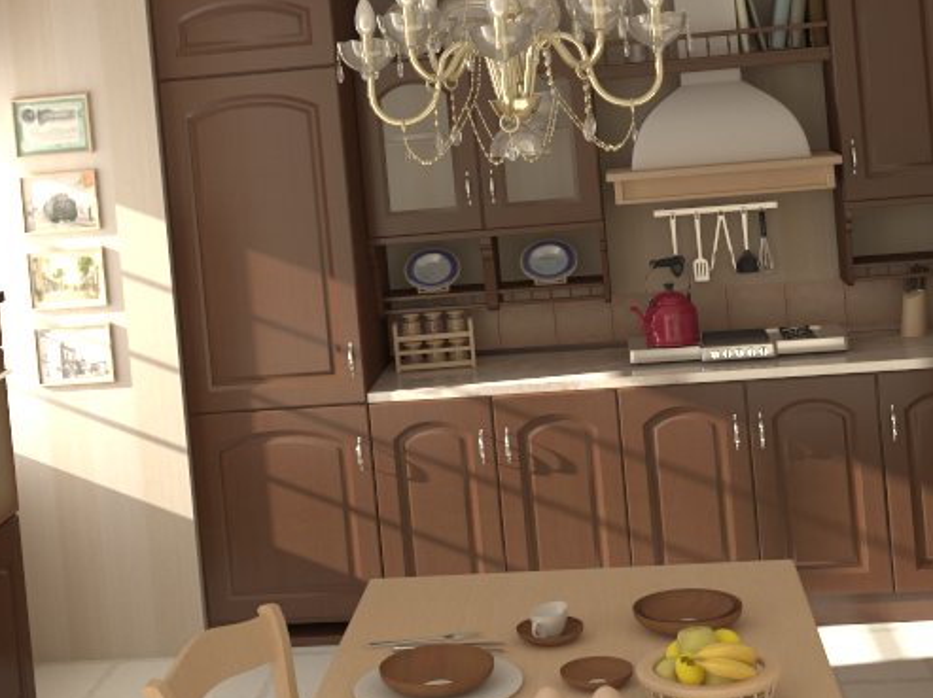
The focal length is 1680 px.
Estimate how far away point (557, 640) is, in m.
3.138
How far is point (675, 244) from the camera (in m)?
5.887
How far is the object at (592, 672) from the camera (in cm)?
290.8
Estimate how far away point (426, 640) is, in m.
3.208
